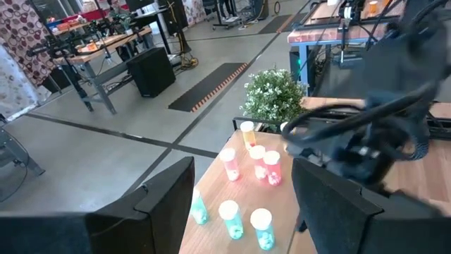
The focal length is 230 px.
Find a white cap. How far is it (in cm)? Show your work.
Location: (261, 216)
Edge pixels: (250, 219), (271, 219)
Span in pixels = 271 - 250 = 21 px
Real span ~ 2.7 cm
Depth = focal length * real span / span in pixels = 230 * 2.7 / 21 = 29.6 cm
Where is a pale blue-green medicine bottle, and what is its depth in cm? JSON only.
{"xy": [229, 209], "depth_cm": 31.4}
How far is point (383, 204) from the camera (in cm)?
6.4
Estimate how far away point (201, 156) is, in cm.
203.6
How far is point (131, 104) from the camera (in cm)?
333.7
